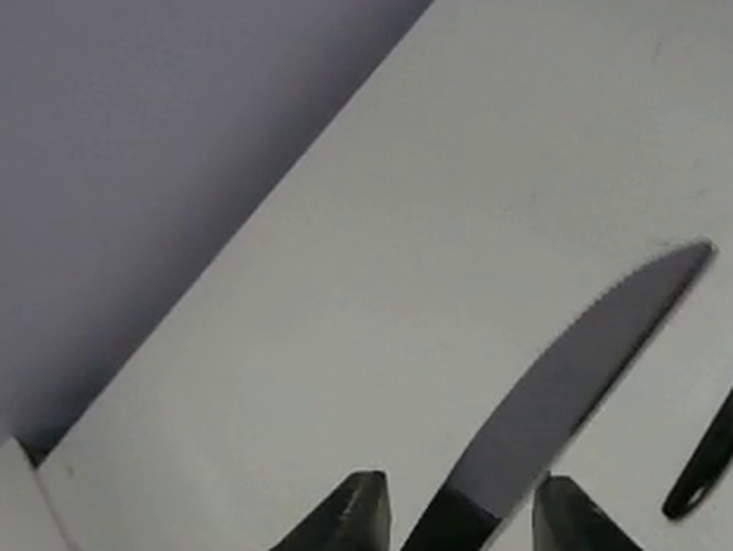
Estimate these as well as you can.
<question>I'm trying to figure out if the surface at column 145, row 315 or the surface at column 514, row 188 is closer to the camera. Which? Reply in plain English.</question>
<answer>It looks like the surface at column 514, row 188 is nearer.</answer>
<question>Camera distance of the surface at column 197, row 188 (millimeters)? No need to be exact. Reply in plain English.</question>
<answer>Estimated at 723 millimetres.</answer>
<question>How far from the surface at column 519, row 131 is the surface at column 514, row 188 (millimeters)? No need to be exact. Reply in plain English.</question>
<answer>Straight line: 41 millimetres.</answer>
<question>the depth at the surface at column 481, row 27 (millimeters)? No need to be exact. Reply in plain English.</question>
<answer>654 millimetres from the camera.</answer>
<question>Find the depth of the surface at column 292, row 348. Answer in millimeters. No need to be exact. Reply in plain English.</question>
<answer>The camera is 623 millimetres from the surface at column 292, row 348.</answer>
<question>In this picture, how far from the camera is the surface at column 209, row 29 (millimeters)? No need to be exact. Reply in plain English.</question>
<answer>Estimated at 666 millimetres.</answer>
